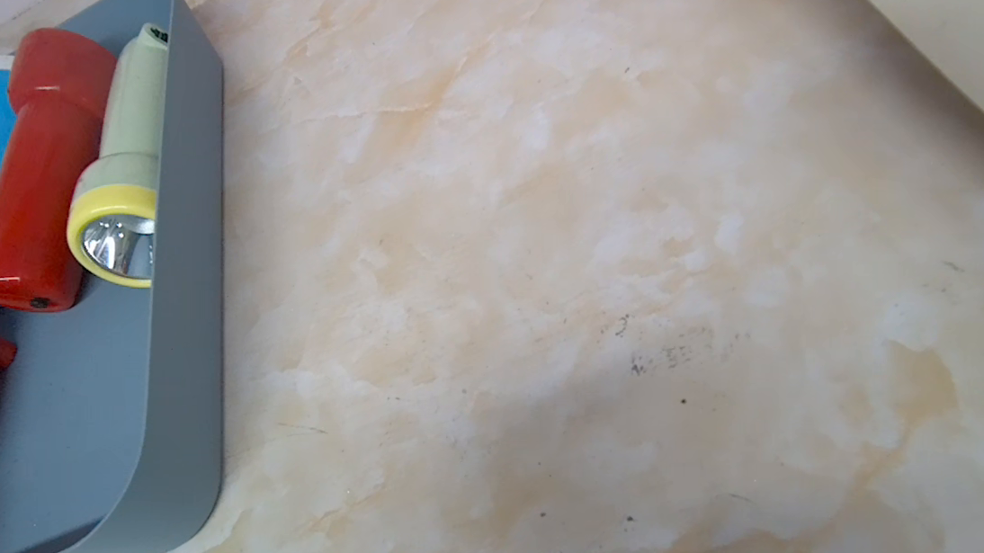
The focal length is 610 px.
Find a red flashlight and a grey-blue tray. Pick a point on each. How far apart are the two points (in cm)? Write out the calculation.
Red flashlight: at (26, 273), depth ≈ 25.8 cm
Grey-blue tray: at (92, 487), depth ≈ 23.7 cm
Offset across the image ≈ 9.1 cm
Depth offset = 25.8 - 23.7 = 2.1 cm
Straight-line distance = √(offset across the image² + depth offset²) = √(9.1² + 2.1²) = 9.3 cm
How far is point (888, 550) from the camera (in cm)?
14.7
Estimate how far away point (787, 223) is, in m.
0.19
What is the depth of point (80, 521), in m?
0.23
